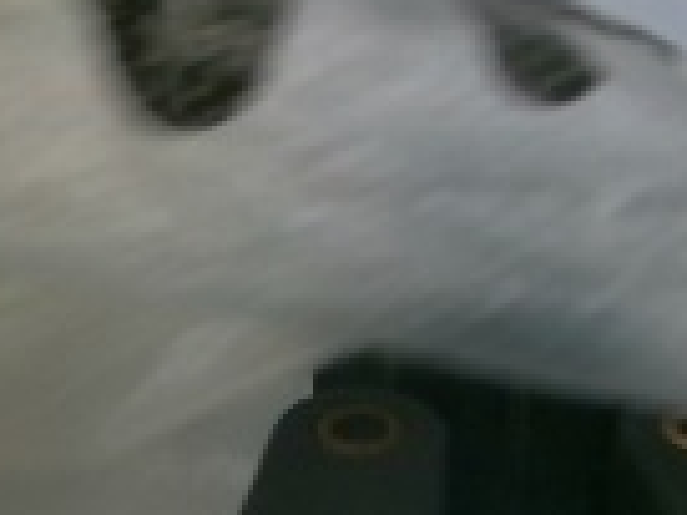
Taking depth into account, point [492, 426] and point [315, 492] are 0.02 m apart.
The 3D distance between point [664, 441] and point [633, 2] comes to 0.08 m.
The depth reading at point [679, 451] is 0.07 m.
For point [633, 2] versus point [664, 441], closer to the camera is point [664, 441].
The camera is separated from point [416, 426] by 0.07 m.
